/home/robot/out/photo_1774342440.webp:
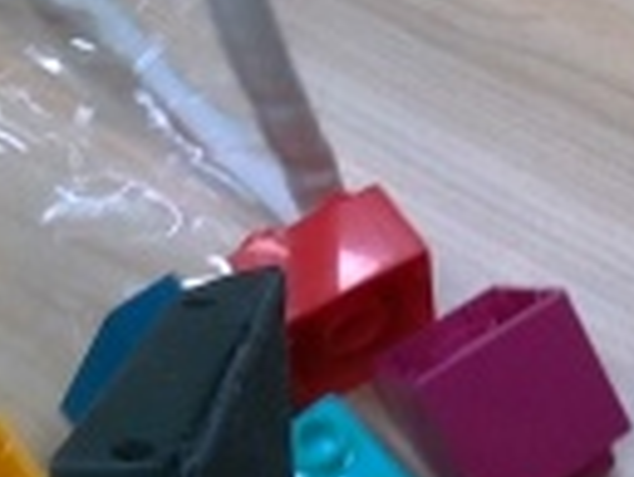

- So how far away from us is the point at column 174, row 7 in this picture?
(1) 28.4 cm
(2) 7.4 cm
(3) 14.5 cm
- (1)
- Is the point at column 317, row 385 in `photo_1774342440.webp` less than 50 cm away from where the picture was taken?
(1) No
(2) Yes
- (2)
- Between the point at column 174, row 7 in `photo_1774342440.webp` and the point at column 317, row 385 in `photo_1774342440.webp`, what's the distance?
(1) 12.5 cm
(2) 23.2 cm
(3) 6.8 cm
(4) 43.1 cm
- (1)
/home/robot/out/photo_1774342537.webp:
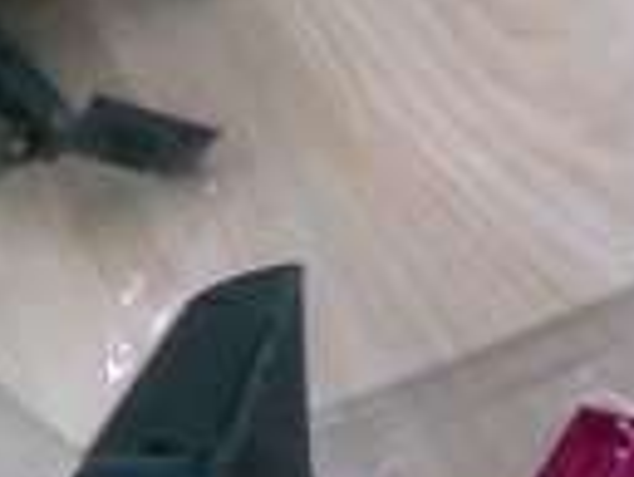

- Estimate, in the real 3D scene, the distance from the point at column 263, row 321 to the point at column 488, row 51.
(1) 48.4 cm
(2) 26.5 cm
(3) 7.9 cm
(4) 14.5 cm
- (2)
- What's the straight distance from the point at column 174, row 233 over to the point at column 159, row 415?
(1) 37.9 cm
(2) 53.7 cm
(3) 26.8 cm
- (3)
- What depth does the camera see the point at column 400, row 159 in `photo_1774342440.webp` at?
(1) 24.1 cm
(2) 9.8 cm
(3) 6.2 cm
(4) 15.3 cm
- (1)
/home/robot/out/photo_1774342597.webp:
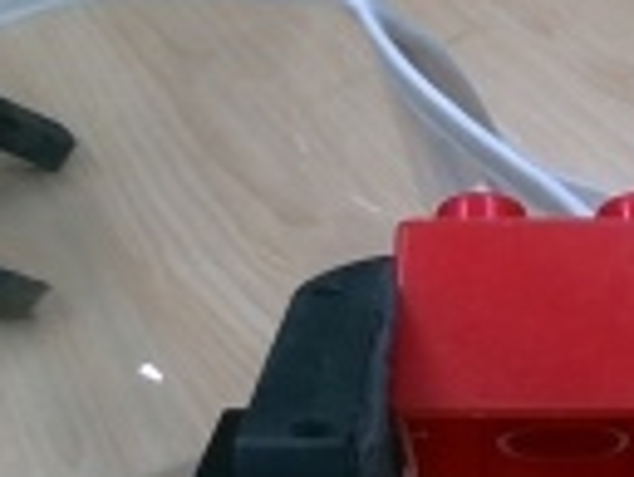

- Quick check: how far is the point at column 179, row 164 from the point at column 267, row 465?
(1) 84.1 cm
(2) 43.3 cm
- (2)
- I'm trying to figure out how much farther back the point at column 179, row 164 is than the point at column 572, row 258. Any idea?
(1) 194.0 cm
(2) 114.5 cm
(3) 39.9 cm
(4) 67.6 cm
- (3)
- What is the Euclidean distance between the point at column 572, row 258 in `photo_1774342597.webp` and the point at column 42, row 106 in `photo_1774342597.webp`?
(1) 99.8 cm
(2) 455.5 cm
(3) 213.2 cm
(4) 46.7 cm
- (4)
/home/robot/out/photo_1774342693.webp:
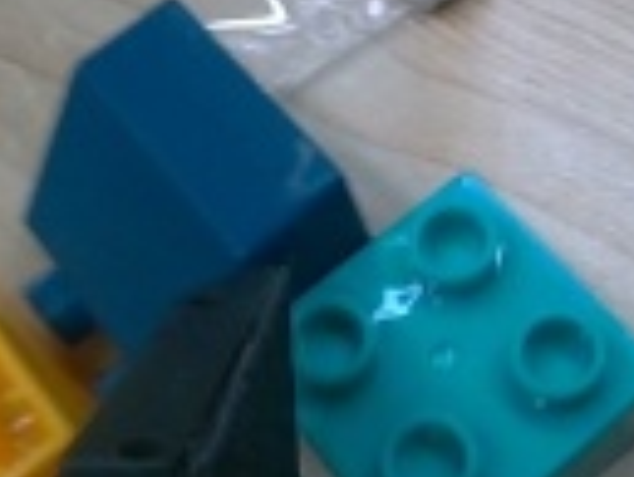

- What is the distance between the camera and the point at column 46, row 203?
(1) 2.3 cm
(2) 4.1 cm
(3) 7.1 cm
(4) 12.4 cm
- (4)
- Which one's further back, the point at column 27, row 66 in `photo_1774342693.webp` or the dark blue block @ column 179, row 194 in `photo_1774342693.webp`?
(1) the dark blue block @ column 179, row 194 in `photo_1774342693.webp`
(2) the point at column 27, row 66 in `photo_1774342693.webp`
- (2)
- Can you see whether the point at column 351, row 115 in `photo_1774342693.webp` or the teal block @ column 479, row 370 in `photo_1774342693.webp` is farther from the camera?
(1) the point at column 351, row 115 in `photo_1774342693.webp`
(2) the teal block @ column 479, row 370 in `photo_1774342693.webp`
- (1)
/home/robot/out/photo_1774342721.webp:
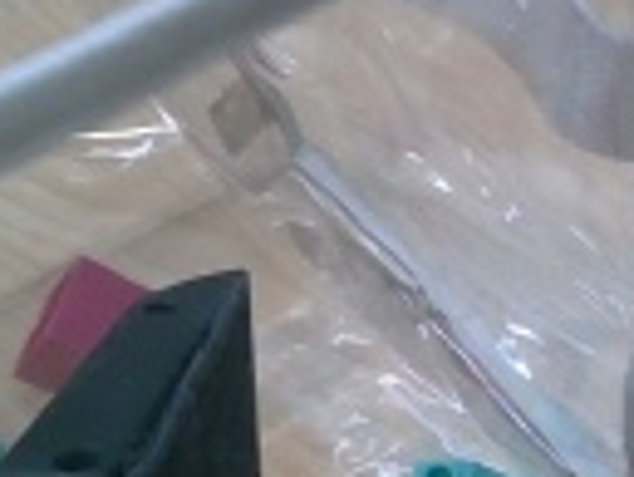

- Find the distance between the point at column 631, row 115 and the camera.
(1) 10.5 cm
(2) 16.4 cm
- (2)
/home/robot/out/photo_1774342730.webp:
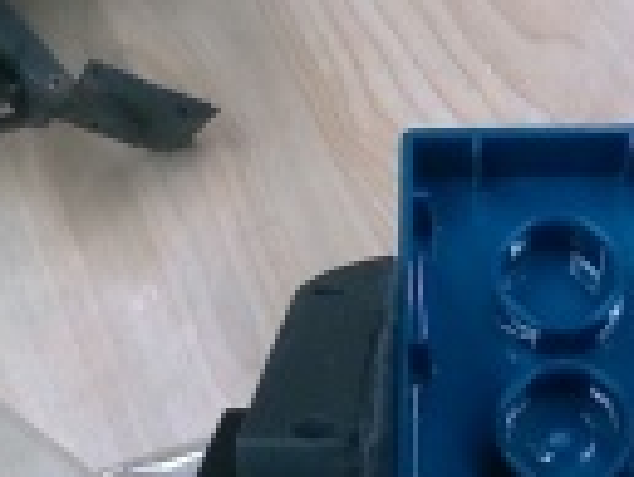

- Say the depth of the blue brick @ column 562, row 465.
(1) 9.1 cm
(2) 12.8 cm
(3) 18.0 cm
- (1)
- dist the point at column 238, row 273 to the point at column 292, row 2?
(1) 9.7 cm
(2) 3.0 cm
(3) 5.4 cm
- (1)
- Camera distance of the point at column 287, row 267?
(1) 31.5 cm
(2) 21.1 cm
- (1)
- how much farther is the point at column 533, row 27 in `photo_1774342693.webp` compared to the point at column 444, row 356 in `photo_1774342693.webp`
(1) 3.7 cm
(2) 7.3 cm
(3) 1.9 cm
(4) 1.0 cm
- (1)
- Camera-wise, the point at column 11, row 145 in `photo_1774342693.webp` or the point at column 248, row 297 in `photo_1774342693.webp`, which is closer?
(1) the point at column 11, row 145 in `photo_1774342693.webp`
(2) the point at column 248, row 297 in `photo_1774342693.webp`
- (2)
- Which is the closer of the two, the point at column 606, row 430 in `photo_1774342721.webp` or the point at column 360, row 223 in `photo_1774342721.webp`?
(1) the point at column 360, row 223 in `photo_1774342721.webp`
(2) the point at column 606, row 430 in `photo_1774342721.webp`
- (2)
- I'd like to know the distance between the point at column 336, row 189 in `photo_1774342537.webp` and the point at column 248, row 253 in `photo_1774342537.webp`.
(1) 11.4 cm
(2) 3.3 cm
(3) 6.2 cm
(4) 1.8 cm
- (2)
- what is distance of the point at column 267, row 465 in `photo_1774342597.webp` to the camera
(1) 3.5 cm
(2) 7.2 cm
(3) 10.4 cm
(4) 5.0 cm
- (2)
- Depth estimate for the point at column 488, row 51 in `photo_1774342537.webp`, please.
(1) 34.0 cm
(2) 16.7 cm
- (1)
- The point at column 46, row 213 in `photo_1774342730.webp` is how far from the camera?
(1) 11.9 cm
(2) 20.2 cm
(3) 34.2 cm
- (3)
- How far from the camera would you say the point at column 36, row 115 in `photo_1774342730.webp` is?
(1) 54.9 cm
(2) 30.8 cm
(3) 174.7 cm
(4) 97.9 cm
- (2)
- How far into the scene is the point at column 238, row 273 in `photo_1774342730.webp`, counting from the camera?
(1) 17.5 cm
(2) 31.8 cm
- (2)
